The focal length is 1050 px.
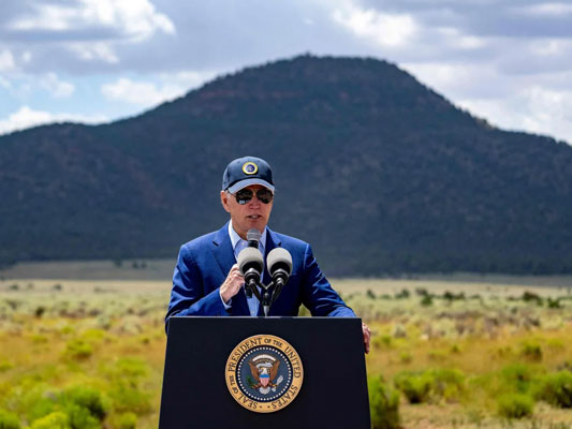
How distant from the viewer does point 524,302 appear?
146ft

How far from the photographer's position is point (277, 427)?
4.63 meters

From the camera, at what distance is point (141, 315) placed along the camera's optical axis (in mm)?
37151

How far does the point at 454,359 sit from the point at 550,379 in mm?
5740

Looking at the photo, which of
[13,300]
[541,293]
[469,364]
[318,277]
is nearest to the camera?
[318,277]

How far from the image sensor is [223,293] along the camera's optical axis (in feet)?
16.1

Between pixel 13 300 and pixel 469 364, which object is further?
pixel 13 300

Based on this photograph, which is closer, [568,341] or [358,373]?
[358,373]

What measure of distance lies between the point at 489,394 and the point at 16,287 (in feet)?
197

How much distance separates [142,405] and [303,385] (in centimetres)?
980

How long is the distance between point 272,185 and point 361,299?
43737mm

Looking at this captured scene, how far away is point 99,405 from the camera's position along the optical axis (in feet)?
42.6

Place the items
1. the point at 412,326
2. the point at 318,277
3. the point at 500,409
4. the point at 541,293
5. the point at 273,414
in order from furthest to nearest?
1. the point at 541,293
2. the point at 412,326
3. the point at 500,409
4. the point at 318,277
5. the point at 273,414

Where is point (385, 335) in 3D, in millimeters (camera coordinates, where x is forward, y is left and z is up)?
(23599, -2232, -2702)

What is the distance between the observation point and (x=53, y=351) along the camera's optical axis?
21.8 metres

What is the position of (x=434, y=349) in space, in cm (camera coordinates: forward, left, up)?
(2152, -302, -275)

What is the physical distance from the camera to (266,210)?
5237 millimetres

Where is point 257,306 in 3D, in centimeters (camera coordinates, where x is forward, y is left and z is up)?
(523, 14, -46)

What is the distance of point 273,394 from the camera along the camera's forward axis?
462 centimetres

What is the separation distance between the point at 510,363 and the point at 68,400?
340 inches

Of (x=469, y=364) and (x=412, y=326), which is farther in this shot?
(x=412, y=326)

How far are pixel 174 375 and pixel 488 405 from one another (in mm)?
9438

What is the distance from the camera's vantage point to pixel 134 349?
2227cm
